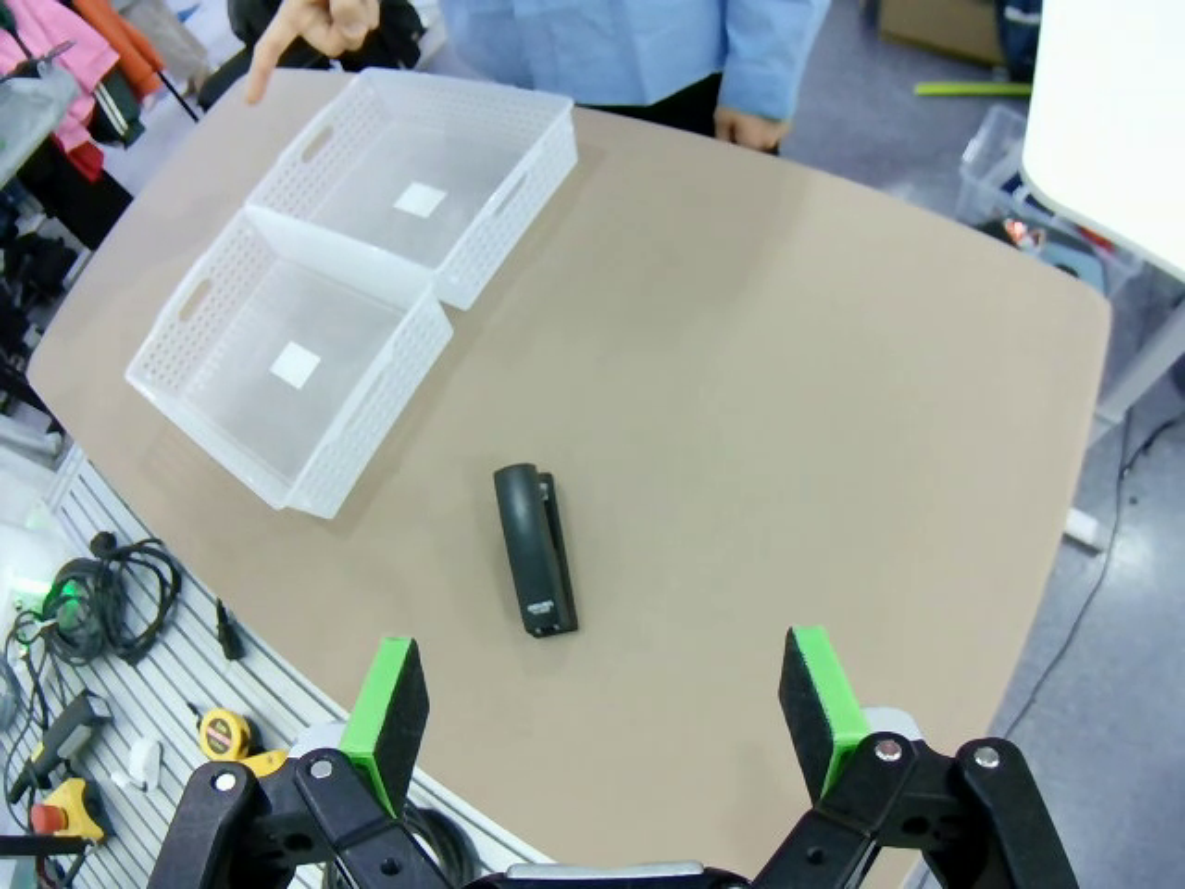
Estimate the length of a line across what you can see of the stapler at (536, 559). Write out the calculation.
Real size ≈ 11.8 cm
Opposite edges: (520, 463), (550, 636)
Apparent size = √((550 − 520)² + (636 − 463)²) = 176 px
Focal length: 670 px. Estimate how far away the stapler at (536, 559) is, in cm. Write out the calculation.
Distance = focal length × real size ÷ apparent size = 670 × 11.8 ÷ 176 = 44.9 cm
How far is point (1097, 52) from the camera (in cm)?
56.1
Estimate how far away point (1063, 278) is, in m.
0.47
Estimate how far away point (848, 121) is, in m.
1.71
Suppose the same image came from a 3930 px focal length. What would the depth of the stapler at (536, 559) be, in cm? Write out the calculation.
Distance = focal length × real size ÷ apparent size = 3930 × 11.8 ÷ 176 = 263.5 cm
